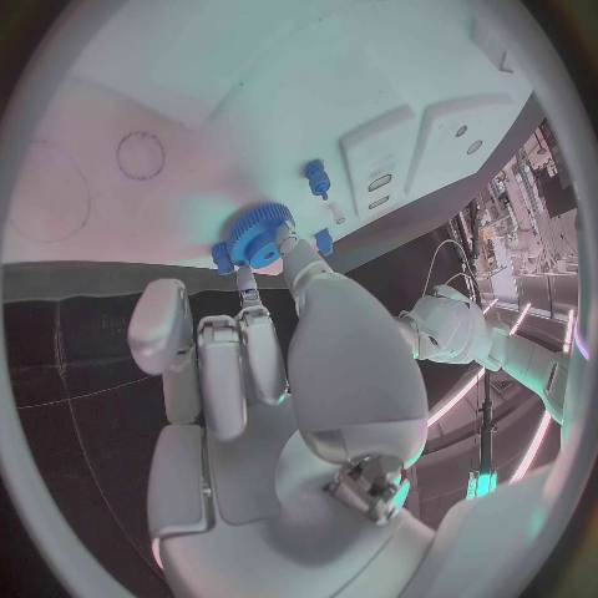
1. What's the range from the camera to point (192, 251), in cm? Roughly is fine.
Roughly 13 centimetres.
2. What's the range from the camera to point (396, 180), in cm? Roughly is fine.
Roughly 13 centimetres.
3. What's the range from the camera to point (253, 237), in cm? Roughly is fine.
Roughly 12 centimetres.
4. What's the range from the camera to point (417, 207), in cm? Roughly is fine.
Roughly 22 centimetres.
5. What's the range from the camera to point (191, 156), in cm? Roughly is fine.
Roughly 6 centimetres.
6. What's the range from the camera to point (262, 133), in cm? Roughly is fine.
Roughly 7 centimetres.
